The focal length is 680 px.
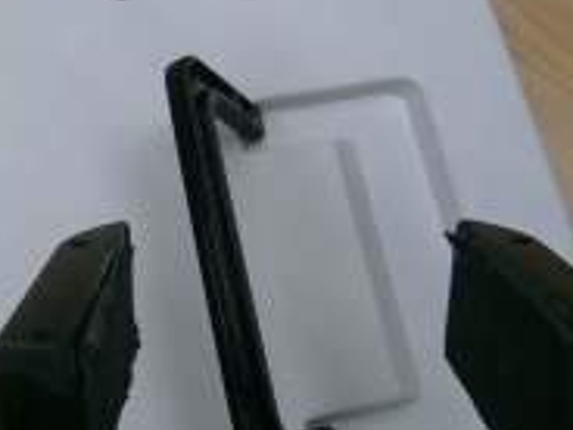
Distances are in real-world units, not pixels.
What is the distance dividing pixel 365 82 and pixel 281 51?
0.092ft

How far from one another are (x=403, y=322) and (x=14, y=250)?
113 millimetres

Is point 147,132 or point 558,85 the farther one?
point 558,85

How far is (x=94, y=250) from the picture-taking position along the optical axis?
3.66 inches

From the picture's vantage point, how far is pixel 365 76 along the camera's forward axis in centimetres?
21.6

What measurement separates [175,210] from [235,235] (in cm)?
4.4

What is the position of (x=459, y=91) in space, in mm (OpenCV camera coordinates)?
(54, -39, 218)

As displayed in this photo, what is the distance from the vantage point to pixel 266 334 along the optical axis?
0.617 feet

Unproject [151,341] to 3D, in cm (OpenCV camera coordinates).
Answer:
(-3.7, 3.5, 18.3)

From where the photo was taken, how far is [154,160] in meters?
0.20

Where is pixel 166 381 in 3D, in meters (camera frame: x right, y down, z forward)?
(-0.033, 0.045, 0.180)

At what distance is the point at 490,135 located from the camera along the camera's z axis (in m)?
0.21

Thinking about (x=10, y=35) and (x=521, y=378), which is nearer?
(x=521, y=378)

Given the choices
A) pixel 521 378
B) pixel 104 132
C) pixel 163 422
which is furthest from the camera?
pixel 104 132

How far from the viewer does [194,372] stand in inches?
7.16

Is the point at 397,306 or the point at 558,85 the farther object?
the point at 558,85

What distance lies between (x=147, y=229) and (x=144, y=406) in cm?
5.0

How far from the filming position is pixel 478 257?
0.09m

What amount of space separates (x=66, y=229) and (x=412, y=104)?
0.11m

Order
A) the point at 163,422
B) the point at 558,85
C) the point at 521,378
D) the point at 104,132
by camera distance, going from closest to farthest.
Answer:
the point at 521,378
the point at 163,422
the point at 104,132
the point at 558,85

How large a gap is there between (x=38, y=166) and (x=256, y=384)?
0.320ft

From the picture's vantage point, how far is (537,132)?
0.22 meters

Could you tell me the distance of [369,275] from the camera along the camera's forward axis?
19.8 cm
